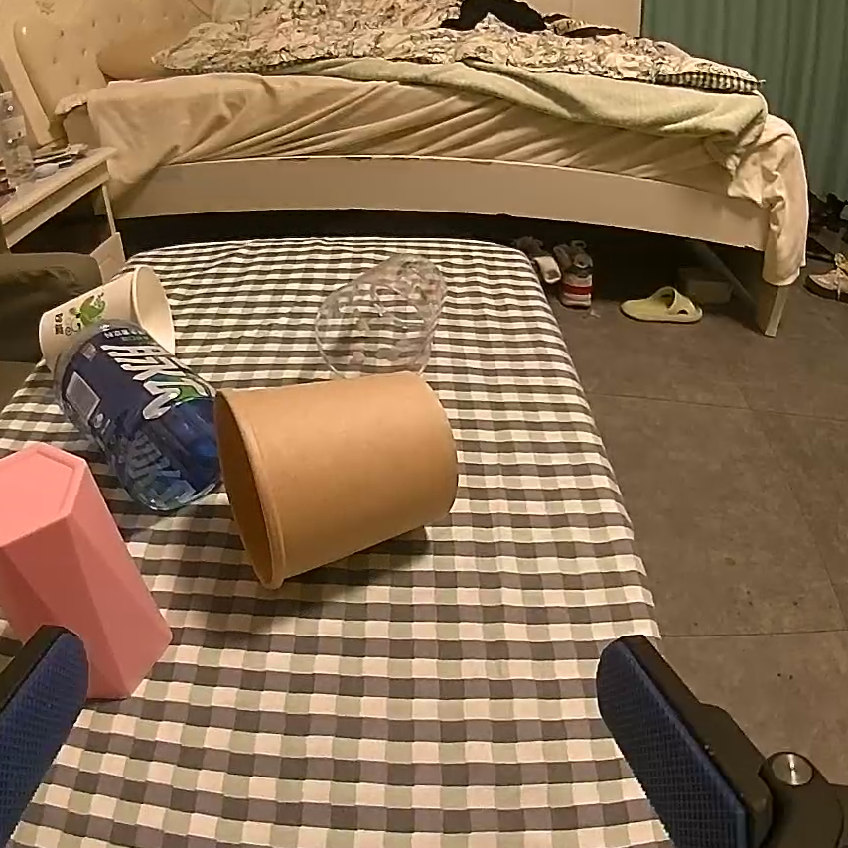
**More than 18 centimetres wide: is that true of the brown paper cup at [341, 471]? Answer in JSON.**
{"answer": false}

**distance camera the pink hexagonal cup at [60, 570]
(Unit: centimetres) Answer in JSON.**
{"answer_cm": 19.2}

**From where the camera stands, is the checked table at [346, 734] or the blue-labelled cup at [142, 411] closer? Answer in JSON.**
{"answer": "checked table"}

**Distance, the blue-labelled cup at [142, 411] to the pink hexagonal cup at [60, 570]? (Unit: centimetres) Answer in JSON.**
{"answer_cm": 10.1}

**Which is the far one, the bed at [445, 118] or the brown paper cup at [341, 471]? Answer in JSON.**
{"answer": "bed"}

